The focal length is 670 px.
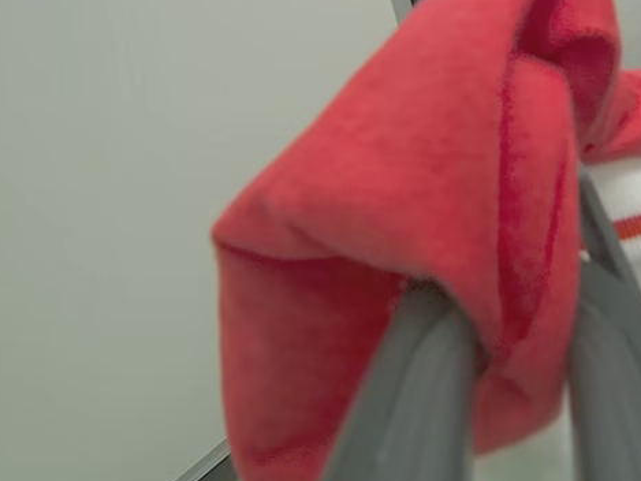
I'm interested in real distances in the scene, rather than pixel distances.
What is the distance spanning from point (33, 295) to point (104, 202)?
0.091 m

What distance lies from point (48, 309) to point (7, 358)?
0.047 meters

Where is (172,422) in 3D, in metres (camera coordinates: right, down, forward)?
(-0.136, 0.177, 0.768)

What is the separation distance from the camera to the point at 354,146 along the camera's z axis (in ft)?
0.271

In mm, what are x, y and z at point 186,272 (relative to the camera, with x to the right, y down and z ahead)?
(-120, 28, 718)

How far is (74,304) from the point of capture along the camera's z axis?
672mm

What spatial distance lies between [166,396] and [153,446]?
0.168 ft

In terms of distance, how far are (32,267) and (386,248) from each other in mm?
612

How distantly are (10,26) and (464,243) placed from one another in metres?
0.576

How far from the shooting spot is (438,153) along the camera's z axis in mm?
76

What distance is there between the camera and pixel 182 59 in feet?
2.106

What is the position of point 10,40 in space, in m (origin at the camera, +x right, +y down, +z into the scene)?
(-0.228, -0.153, 0.572)

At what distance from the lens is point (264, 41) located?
67.3 cm

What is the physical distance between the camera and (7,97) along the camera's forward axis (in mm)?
586

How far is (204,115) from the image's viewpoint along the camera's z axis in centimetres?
67.1

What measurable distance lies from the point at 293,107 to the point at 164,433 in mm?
347

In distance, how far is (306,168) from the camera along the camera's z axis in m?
0.086

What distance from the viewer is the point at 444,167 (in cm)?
7.5
